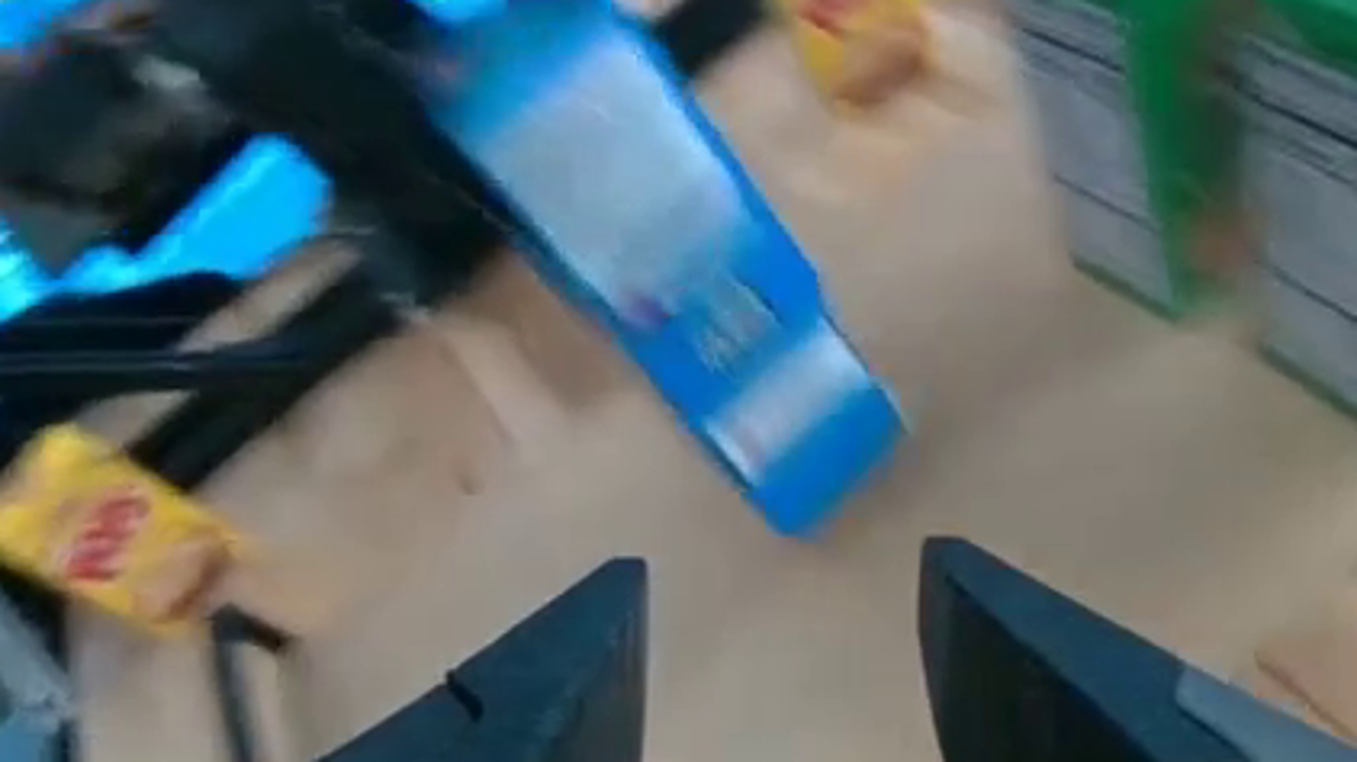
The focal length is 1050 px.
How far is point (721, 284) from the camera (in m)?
0.228
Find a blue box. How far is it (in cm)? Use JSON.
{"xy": [557, 94], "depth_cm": 20.0}
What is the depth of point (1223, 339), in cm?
27.8
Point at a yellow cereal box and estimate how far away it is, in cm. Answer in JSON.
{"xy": [78, 519], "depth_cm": 57.5}
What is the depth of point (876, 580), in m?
0.283
